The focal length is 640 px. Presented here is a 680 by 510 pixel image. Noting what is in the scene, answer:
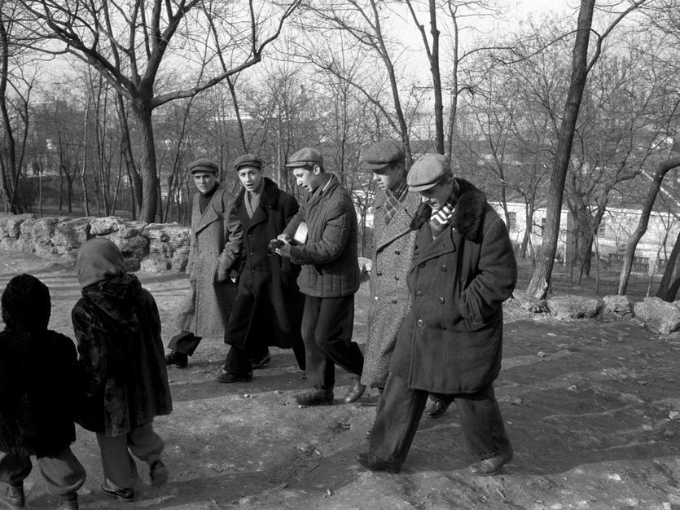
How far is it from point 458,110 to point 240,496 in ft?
75.7

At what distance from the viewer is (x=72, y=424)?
285cm

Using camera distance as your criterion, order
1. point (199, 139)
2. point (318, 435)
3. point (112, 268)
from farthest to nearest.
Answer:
point (199, 139), point (318, 435), point (112, 268)

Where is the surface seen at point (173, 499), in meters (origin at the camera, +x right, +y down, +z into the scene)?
(-0.82, 1.20, 3.14)

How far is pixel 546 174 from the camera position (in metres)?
24.3

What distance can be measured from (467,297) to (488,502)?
1.05 meters

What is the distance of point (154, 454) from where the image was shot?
3188 mm

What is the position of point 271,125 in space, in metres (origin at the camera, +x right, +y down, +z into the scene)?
(-2.58, -4.87, 24.05)

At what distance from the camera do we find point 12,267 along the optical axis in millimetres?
10645

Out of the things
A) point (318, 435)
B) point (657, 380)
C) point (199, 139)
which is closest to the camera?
point (318, 435)

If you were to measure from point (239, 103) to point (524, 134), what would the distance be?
431 inches

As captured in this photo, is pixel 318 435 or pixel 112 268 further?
pixel 318 435

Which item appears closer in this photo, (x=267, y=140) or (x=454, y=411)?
(x=454, y=411)

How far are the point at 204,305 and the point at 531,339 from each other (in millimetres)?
3660

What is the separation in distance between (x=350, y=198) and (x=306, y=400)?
4.74 feet

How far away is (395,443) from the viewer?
3363 millimetres

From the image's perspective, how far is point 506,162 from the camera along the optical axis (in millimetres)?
26319

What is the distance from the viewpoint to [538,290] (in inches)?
352

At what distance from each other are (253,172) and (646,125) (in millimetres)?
16691

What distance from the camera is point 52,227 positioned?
11.1 meters

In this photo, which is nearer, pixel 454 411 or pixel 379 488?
pixel 379 488

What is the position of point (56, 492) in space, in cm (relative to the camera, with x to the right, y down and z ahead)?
(-126, 106, 283)

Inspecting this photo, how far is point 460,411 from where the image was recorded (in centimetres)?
335
